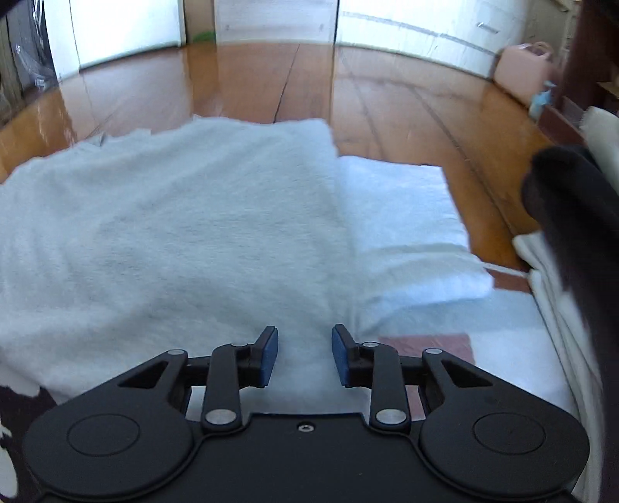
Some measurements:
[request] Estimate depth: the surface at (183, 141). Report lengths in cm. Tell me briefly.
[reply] 30.5 centimeters or so.
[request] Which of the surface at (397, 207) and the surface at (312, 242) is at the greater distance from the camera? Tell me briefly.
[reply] The surface at (397, 207) is further away.
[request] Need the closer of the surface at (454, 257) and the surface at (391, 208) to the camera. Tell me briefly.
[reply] The surface at (454, 257), it seems.
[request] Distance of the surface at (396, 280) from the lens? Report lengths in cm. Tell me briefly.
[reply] 19.1 centimeters, roughly.
